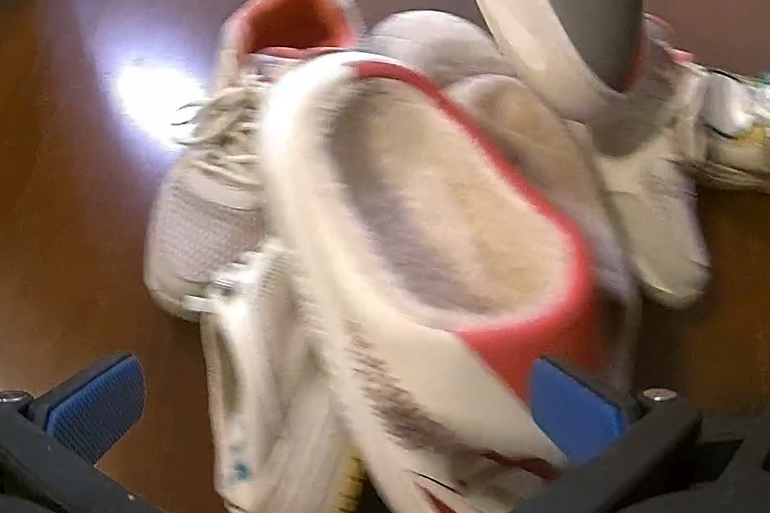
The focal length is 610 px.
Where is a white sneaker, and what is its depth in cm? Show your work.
Location: (440, 276)
Edges: (311, 325), (577, 231)
Size in pixels = sqrt((577 - 311)**2 + (325 - 231)**2) = 282 px
Physical size ~ 11.6 cm
Distance = focal length * physical size / size in pixels = 610 * 11.6 / 282 = 25.1 cm
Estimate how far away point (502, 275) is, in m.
0.241
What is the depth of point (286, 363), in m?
0.275
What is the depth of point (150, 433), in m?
0.356
